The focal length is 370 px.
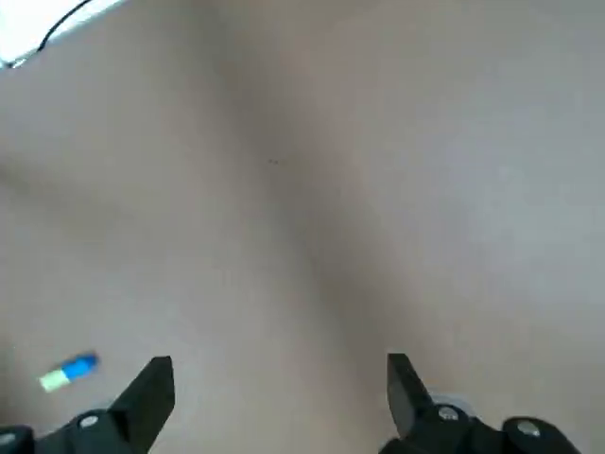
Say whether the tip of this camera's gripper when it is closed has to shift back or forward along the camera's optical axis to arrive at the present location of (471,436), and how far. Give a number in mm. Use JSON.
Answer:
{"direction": "back", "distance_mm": 66}

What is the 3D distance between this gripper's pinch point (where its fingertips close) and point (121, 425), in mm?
68

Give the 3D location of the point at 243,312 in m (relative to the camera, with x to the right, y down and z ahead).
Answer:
(-0.096, 0.133, 0.581)

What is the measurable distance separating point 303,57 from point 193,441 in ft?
2.102

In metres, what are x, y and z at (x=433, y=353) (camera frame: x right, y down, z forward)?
(0.208, 0.200, 0.586)

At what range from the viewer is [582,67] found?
0.526 metres

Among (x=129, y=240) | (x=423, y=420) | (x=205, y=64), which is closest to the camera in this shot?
(x=423, y=420)

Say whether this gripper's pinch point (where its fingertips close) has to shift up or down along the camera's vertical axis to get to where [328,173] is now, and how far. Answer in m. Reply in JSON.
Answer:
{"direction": "up", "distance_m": 0.137}

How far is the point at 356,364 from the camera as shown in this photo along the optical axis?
1.936 ft

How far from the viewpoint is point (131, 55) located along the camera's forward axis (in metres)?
0.529

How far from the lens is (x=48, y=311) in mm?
584

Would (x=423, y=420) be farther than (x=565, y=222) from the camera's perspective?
No

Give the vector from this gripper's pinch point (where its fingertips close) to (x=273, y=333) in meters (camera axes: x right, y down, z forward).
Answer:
(-0.040, 0.113, 0.430)

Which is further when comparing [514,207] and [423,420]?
[514,207]

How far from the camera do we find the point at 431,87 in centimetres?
53.2

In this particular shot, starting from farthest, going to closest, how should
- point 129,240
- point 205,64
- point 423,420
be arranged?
point 129,240 > point 205,64 > point 423,420

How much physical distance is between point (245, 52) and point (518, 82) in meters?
0.400

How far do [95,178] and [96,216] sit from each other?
0.058 metres

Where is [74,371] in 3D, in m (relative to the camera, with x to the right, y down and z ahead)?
(-0.375, 0.233, 0.594)

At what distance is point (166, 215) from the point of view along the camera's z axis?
1.843 feet

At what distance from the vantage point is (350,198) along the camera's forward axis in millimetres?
555

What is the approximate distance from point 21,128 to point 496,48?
712mm

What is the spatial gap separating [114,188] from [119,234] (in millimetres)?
70

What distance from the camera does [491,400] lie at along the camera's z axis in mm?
596

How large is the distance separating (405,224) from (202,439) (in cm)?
48.9

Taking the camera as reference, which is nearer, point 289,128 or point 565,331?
point 289,128

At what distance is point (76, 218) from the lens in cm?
56.4
